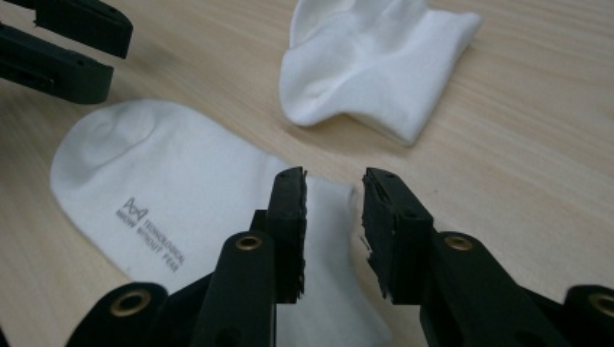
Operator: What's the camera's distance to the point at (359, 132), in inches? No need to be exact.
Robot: Around 6 in.
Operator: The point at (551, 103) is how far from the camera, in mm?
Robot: Around 148 mm.
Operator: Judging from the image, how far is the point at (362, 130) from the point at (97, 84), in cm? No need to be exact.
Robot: Around 12 cm.
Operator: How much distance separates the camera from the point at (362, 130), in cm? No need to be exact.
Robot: Around 16 cm.
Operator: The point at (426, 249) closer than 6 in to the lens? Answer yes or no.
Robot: Yes.
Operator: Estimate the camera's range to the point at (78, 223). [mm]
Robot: Around 151 mm.
